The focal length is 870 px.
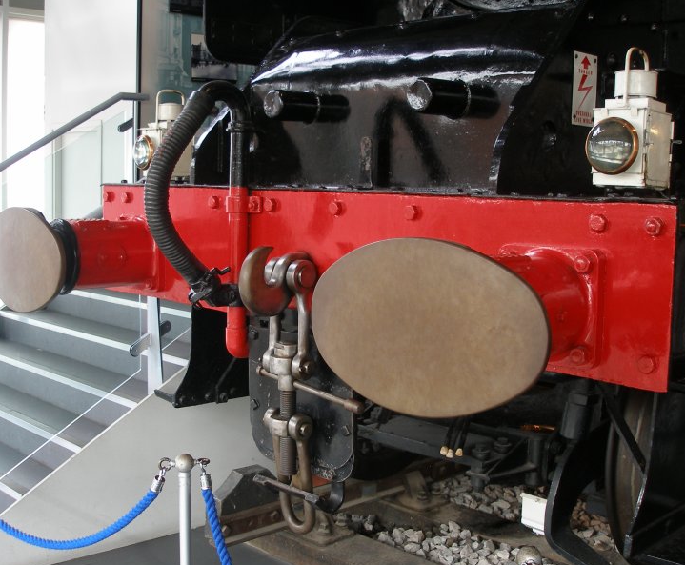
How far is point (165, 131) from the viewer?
2865mm

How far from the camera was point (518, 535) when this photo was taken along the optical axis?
3339mm

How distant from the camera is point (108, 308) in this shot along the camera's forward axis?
409 centimetres

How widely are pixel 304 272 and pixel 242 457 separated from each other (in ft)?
5.96

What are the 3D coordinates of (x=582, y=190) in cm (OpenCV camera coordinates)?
(63, -24, 225)

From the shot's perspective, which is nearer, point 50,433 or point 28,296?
point 28,296

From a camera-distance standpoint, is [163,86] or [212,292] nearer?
[212,292]

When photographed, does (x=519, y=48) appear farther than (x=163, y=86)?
No

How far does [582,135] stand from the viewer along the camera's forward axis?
87.5 inches

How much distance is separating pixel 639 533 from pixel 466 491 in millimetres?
1790

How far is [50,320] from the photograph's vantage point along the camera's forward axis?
4.23 meters

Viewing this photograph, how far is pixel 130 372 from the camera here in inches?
147

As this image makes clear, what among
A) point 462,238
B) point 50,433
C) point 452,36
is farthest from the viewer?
point 50,433

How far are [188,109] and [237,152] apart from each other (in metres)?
0.25

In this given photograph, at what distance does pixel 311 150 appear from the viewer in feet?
8.66

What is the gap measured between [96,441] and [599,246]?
2.36 meters

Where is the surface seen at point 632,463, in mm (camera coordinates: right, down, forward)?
(749, 468, 2233)

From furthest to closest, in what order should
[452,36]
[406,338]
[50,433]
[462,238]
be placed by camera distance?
[50,433] → [452,36] → [462,238] → [406,338]

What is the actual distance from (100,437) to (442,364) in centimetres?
224

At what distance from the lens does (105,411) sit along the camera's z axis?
11.8ft

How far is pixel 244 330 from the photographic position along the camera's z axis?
252 cm

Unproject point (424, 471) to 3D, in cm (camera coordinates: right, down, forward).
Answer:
(35, 80, 369)

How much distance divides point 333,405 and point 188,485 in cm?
44
